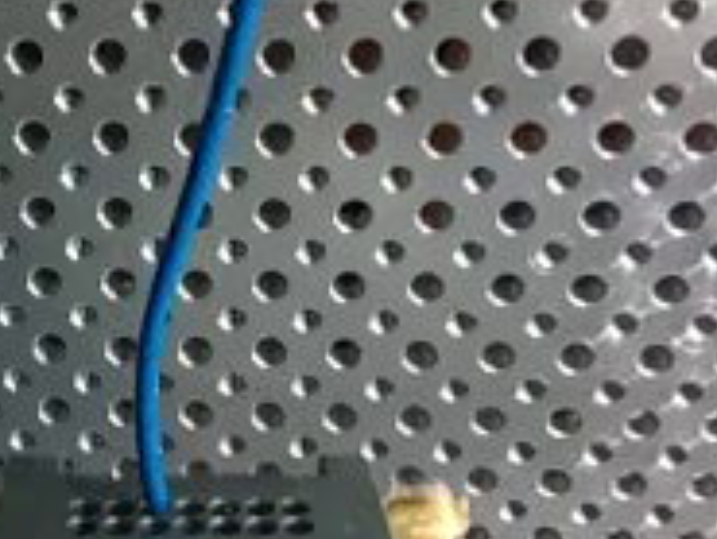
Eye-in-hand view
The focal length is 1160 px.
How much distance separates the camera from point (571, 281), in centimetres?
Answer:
That's 30.9 cm.
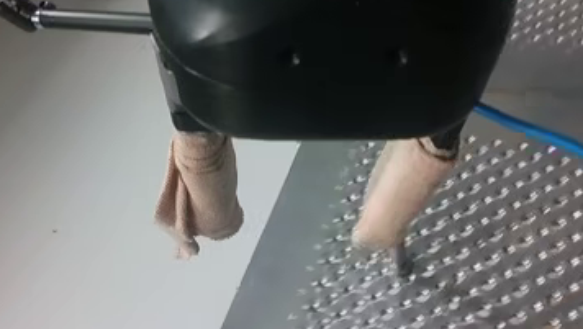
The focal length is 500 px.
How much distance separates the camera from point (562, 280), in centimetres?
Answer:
That's 33.6 cm.
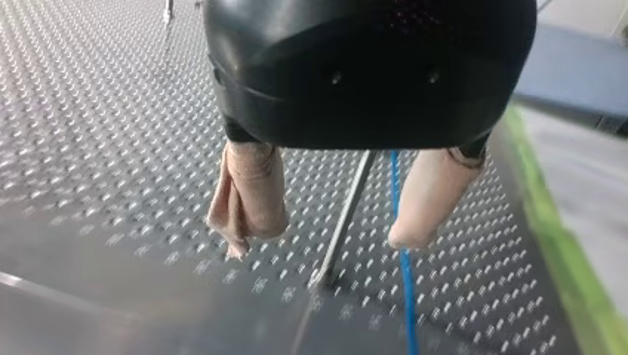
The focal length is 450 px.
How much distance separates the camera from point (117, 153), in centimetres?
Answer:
That's 37.8 cm.
